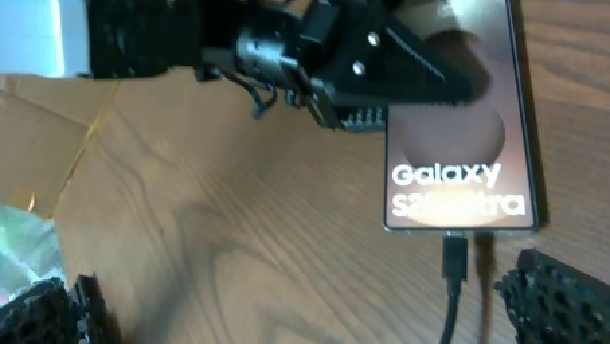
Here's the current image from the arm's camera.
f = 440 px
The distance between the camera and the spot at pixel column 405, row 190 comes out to 28.0 cm.
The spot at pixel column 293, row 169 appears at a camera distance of 37.9 cm.
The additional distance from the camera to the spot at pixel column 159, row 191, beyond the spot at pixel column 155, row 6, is 29.7 cm.
